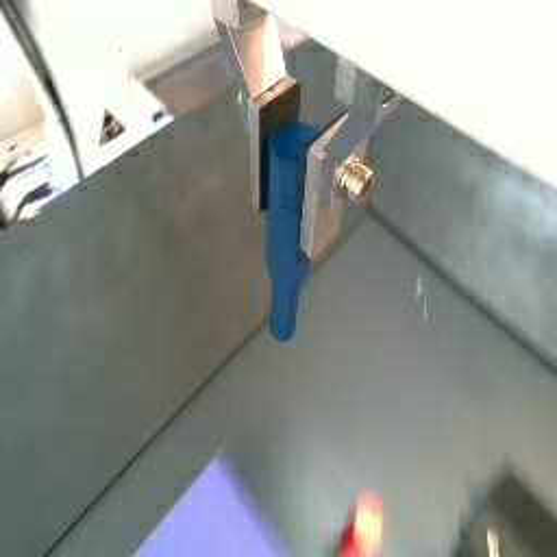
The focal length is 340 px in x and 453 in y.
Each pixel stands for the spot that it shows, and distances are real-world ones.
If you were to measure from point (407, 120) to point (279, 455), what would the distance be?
0.381 meters

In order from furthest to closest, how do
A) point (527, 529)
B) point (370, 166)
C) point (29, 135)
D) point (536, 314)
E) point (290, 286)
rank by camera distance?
point (29, 135) > point (370, 166) > point (536, 314) > point (527, 529) > point (290, 286)

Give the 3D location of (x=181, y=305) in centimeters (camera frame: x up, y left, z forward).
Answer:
(-2.1, 10.0, 37.9)

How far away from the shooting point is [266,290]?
436 millimetres

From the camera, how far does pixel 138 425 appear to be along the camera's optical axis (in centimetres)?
36.0

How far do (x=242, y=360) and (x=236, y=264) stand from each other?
0.291 feet

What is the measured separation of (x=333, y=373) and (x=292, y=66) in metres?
0.295

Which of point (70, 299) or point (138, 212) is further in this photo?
point (138, 212)

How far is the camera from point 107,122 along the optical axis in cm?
43.5

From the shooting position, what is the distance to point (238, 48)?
124mm

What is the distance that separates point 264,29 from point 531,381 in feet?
1.486

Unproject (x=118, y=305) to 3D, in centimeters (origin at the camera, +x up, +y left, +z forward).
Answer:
(-1.9, 15.6, 34.5)

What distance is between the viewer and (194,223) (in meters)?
0.383

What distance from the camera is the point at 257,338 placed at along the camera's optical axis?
0.434m

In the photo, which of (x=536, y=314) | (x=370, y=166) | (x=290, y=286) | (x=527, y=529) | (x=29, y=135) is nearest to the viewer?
(x=290, y=286)

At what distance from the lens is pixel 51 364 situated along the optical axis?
317 millimetres

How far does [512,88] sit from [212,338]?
0.366 metres

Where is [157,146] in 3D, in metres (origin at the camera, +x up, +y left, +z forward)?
(0.107, 0.121, 0.360)

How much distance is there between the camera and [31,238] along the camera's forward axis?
1.002 ft

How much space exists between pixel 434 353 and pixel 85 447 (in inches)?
15.81

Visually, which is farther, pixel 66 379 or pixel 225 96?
pixel 225 96

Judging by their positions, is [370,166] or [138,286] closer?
[138,286]

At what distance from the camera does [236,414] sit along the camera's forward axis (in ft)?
1.277
